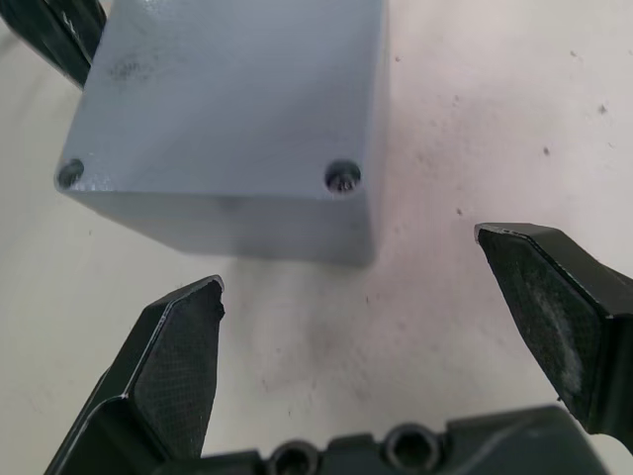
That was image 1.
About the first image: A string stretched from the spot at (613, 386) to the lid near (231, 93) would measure ninety-two millimetres.
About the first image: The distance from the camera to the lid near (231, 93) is eighty-seven millimetres.
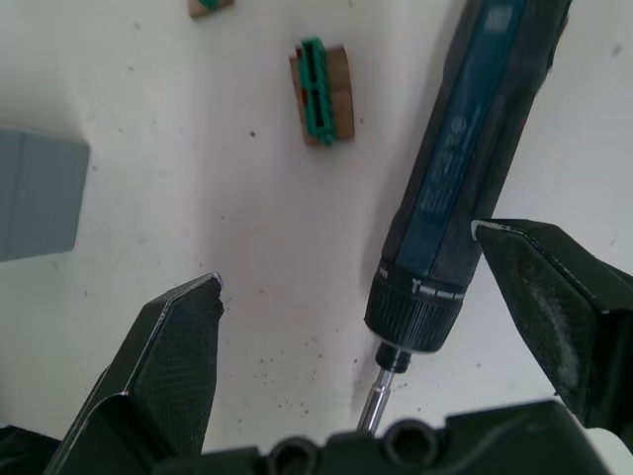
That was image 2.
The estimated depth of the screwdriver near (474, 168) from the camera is one hundred forty-four millimetres.
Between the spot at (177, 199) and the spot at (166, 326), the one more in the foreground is the spot at (166, 326).
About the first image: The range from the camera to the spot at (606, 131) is one hundred thirty-six millimetres.
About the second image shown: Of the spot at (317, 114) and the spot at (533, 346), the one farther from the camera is the spot at (317, 114).
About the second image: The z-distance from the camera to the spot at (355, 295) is one hundred ninety-two millimetres.
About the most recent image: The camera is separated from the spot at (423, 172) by one hundred fifty-two millimetres.
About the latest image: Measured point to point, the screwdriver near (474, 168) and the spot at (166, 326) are one hundred twenty millimetres apart.
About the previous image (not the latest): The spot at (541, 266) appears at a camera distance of seventy-five millimetres.
